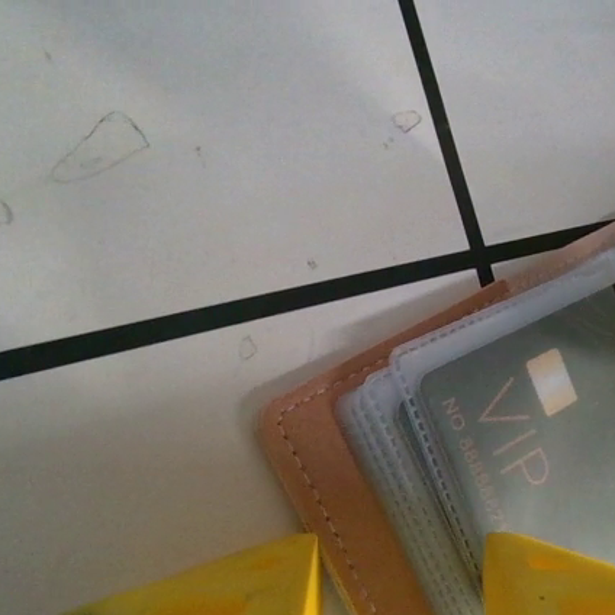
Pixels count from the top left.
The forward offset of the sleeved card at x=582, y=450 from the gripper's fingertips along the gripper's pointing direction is 0.02 metres.
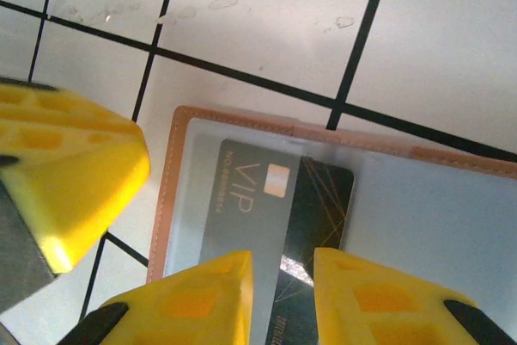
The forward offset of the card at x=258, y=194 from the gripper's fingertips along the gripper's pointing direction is 0.04 metres.
